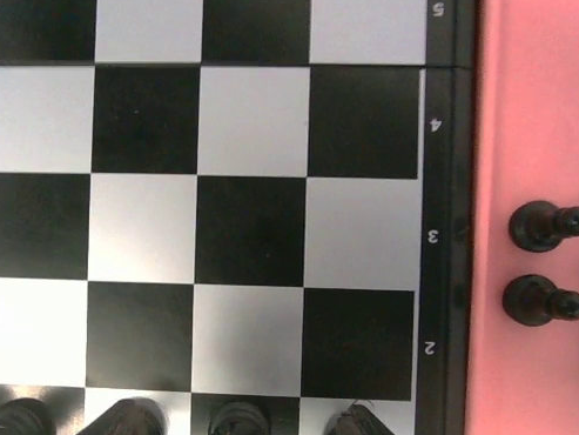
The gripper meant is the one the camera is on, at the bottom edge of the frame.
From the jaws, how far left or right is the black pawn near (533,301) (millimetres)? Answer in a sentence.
Relative to the jaws, the side-to-side position of the black pawn near (533,301) is 83 mm to the right.
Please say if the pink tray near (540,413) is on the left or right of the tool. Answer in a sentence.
The lateral correction needed for the pink tray near (540,413) is to the right.
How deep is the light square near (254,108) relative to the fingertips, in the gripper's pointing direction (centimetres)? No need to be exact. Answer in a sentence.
Ignoring sideways offset, the light square near (254,108) is ahead of the fingertips along the approach axis by 7 cm.
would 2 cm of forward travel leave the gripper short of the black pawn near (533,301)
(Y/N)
Y
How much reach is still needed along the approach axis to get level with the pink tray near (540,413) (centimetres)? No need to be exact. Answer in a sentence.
The fingertips would draw even with the pink tray near (540,413) after a forward move of 4 cm.
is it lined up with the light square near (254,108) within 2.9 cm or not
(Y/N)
N
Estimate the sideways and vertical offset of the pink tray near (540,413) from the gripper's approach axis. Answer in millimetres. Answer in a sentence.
The in-plane displacement from the gripper axis to the pink tray near (540,413) amounts to 91 mm to the right and 30 mm down.
